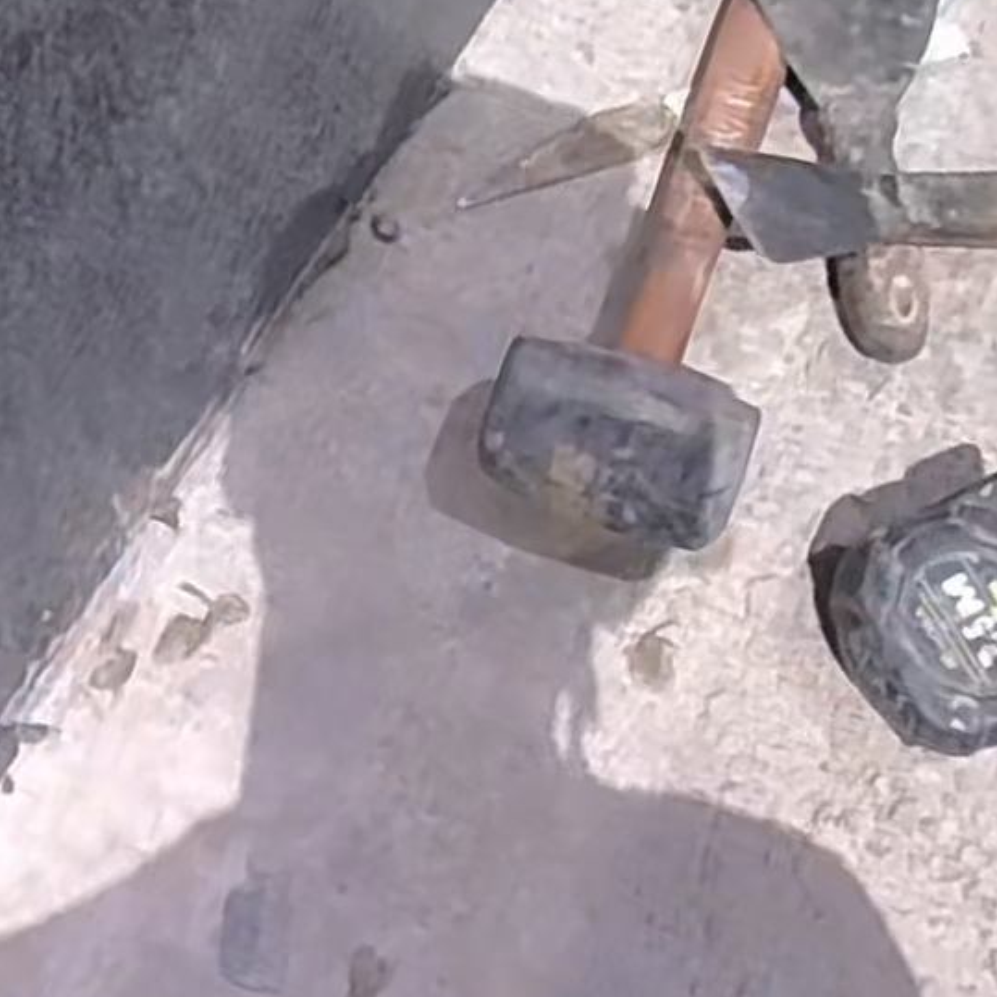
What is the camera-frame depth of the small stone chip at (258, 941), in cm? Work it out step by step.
Edge pixels: (258, 874), (251, 990)
Physical span across the line of sight: about 4.1 cm
Apparent span = sqrt((258 - 251)^2 + (990 - 874)^2) = 116 px
Focal length: about 1280 px
Depth = focal length * physical span / apparent span = 1280 * 4.1 / 116 = 45.2 cm
